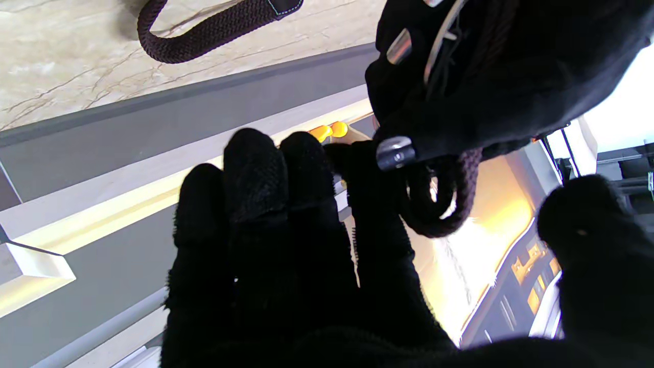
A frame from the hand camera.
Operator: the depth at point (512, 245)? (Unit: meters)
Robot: Around 0.778 m.
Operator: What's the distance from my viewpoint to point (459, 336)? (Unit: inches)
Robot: Close to 23.2 in.
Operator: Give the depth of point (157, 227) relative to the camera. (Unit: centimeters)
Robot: That's 35.1 cm.
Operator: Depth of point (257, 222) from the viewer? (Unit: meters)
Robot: It's about 0.086 m away.
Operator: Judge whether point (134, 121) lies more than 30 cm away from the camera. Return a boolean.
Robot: true
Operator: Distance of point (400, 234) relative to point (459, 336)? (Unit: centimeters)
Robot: Approximately 62.0 cm.
